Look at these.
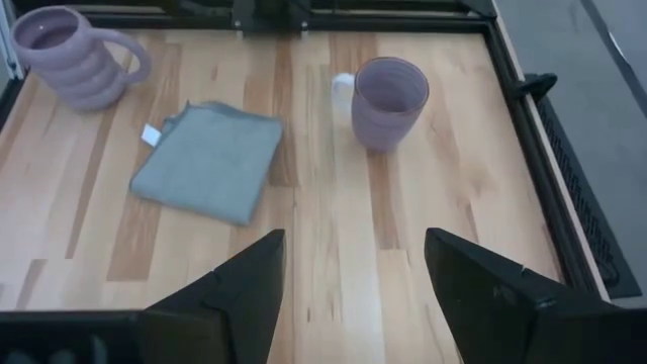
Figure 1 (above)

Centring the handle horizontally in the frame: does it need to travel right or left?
right
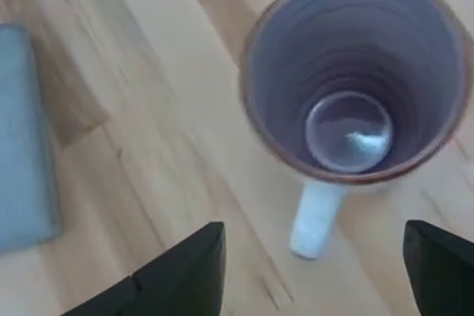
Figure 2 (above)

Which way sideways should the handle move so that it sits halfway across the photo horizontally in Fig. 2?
left
